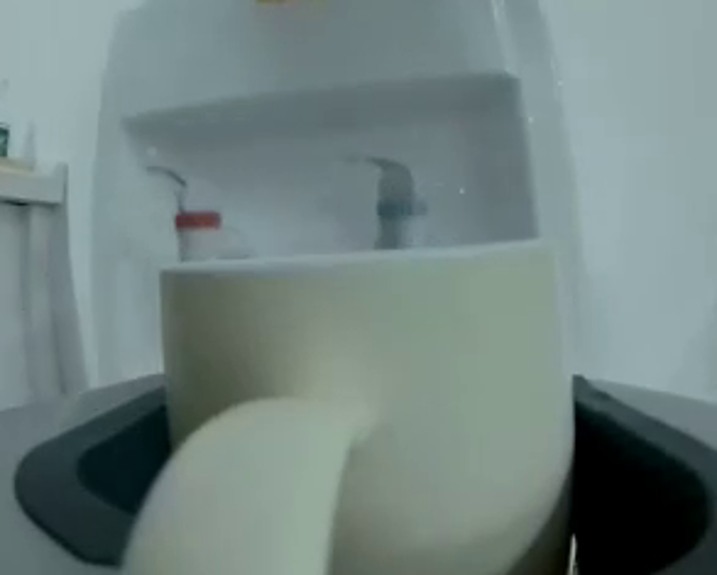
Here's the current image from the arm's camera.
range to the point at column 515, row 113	17 centimetres
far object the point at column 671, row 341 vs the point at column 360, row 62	the point at column 671, row 341
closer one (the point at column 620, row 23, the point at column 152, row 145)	the point at column 152, row 145
